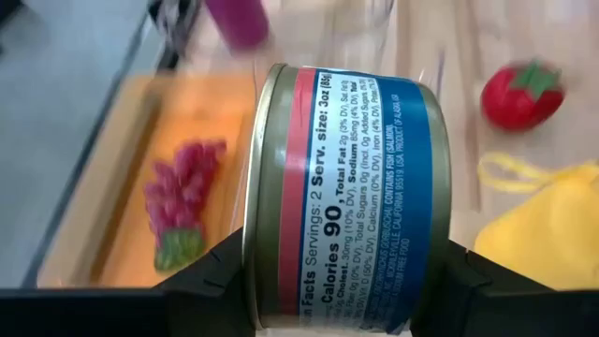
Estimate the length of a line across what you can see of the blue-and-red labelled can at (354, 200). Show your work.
Actual size: about 4.4 cm
Edges: (246, 195), (449, 205)
Size in the image = sqrt((449 - 246)^2 + (205 - 195)^2) = 203 px
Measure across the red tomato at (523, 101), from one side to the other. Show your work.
Actual size: about 6.2 cm
Edges: (514, 64), (530, 128)
Size in the image = sqrt((530 - 514)^2 + (128 - 64)^2) = 66 px
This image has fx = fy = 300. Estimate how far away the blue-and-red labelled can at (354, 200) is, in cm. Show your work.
Distance from the camera = focal length * actual size / size in the image = 300 * 4.4 / 203 = 6.5 cm
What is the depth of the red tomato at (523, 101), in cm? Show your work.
Distance from the camera = focal length * actual size / size in the image = 300 * 6.2 / 66 = 28.2 cm
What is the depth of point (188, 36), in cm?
46.7
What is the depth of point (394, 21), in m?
0.409
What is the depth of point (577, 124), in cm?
30.9
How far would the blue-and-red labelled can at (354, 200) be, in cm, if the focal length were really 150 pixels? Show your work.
Distance from the camera = focal length * actual size / size in the image = 150 * 4.4 / 203 = 3.3 cm
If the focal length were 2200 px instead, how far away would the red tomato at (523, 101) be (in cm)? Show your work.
Distance from the camera = focal length * actual size / size in the image = 2200 * 6.2 / 66 = 206.7 cm
